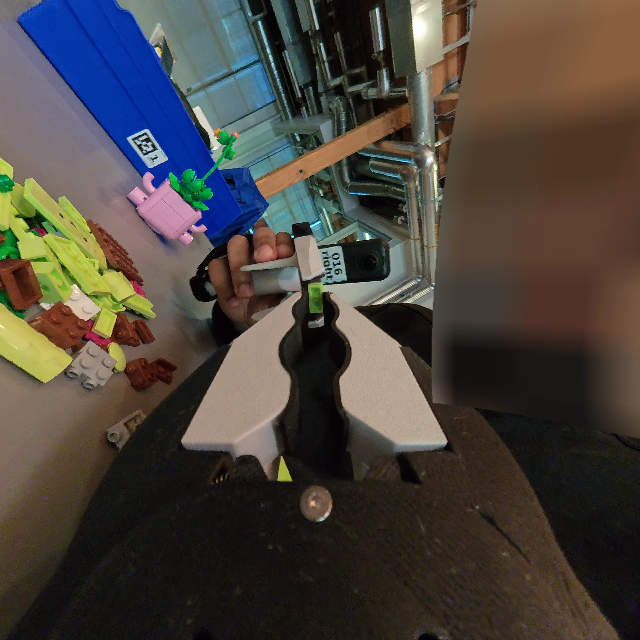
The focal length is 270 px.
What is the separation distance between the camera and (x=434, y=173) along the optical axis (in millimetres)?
2511

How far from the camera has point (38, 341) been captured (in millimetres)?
98

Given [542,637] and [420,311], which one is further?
[420,311]

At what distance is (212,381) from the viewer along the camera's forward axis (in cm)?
8.0

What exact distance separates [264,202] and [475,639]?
8.408 feet

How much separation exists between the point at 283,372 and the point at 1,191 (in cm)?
15.0

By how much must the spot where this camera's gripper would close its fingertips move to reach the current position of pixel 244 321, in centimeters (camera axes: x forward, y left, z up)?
(12.4, 7.7, -1.6)

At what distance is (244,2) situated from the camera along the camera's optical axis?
4280mm

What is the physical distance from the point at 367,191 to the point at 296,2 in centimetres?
254.8

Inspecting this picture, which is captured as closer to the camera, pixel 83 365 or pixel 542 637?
pixel 542 637

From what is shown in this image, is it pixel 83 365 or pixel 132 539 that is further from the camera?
pixel 83 365

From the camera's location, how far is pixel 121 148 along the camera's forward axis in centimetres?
35.9

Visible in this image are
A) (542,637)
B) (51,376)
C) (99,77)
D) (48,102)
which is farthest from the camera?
(99,77)

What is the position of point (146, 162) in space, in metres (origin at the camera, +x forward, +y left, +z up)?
(0.379, 0.245, 0.222)

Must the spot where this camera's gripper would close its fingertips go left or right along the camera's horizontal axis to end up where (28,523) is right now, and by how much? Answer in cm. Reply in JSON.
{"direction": "left", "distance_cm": 8.4}

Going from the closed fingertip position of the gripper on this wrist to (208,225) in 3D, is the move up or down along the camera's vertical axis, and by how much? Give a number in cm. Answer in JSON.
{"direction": "up", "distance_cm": 15.2}

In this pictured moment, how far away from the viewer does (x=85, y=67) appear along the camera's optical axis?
0.30 m

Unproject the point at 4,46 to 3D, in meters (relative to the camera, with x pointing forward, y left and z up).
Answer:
(0.214, 0.252, 0.218)

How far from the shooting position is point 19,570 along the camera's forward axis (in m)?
0.07

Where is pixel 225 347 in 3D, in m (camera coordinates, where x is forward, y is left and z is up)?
(0.094, 0.033, -0.010)

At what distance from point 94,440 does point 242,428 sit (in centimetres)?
8.6

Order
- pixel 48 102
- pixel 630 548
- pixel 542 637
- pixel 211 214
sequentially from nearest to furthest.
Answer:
pixel 542 637 → pixel 630 548 → pixel 48 102 → pixel 211 214

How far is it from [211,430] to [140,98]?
0.45m

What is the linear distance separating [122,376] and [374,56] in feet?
11.19

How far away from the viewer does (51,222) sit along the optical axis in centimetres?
13.2

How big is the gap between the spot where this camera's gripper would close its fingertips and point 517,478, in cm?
11.5

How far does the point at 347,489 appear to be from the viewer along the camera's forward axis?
5.2cm
